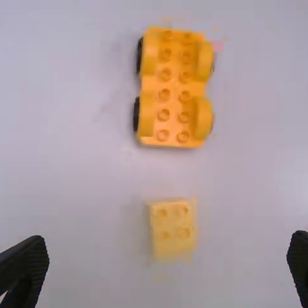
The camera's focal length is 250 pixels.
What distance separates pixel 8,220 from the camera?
18.9 centimetres
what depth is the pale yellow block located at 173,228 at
18.5 centimetres
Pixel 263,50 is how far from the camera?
23.9 centimetres
